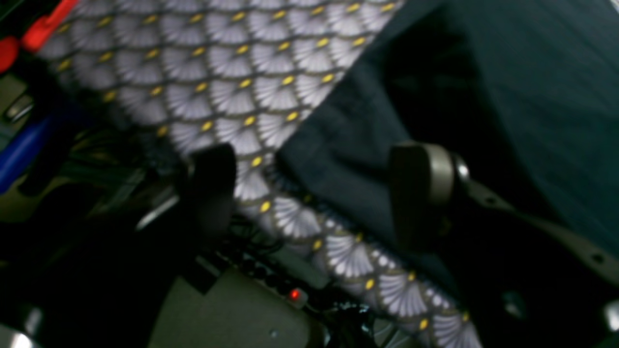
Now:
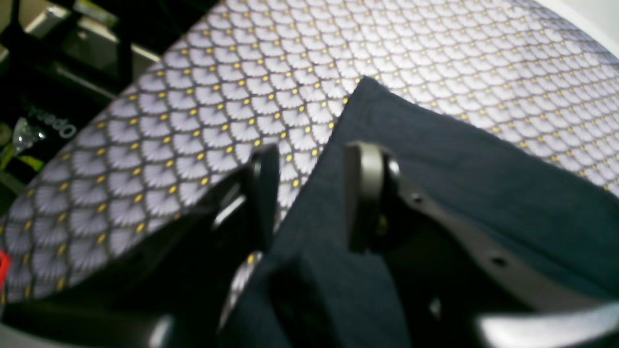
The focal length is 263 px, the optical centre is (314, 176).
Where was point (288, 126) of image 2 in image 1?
out of view
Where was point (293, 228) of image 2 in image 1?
[410, 21]
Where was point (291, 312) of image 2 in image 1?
[404, 102]
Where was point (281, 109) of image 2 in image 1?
out of view
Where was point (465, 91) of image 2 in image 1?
out of view
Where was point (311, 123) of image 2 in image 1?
out of view
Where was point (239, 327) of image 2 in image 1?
[345, 106]
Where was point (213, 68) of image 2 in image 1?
out of view
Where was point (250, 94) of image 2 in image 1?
out of view
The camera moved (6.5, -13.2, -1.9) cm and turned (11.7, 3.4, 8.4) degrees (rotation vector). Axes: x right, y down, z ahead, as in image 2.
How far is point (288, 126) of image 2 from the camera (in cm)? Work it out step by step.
In image 1: out of view, so can't triangulate
Depth ≈ 29.1 cm
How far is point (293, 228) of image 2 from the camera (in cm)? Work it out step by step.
In image 1: (410, 21)
Lens distortion: small
With the camera's turn undone = (410, 21) rotated by (-11.7, -3.4, -8.4) degrees = (367, 79)
Parallax in y = 79 - 228 = -149 px
Pixels from centre = 79 - 176 = -97 px
Depth = (focal length · move down - pixels from centre · move ahead) / parallax = (263 · (-13.2) - (-97) · (-1.9)) / (-149) = (-3471.6 - 184.3) / (-149) = -3655.9 / (-149) = 24.5 cm
